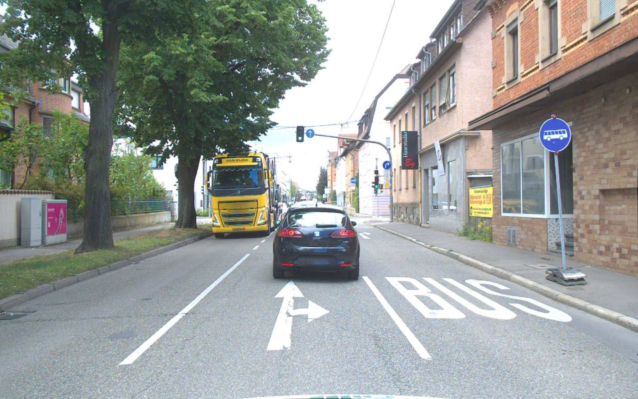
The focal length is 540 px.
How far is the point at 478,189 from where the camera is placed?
65.8ft

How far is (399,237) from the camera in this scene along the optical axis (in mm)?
23681

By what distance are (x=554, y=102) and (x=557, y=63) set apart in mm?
1057

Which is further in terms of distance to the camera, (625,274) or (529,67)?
(529,67)

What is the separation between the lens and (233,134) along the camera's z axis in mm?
25814

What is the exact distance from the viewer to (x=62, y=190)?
2135 centimetres

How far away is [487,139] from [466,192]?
2.19m

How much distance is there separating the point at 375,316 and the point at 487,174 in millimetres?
13594

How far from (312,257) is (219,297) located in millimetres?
1918

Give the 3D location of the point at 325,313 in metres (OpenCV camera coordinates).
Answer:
(0.02, 1.54, 7.39)

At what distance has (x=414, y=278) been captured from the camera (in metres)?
11.1

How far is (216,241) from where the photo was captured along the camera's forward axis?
22669 millimetres

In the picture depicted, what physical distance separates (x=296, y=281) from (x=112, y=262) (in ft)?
18.4

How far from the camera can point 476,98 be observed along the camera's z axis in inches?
845

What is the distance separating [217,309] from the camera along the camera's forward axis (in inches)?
303

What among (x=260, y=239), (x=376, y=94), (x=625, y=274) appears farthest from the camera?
(x=376, y=94)

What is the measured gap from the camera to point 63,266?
11834 millimetres

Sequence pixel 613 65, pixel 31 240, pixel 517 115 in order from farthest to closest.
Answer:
pixel 31 240 → pixel 517 115 → pixel 613 65

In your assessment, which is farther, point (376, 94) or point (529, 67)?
point (376, 94)

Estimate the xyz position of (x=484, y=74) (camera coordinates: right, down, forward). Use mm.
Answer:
(6411, -4650, 21464)

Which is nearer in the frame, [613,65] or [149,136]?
[613,65]

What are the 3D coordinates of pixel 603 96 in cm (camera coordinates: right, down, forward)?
(586, -200, 1124)

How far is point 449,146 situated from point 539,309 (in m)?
15.9
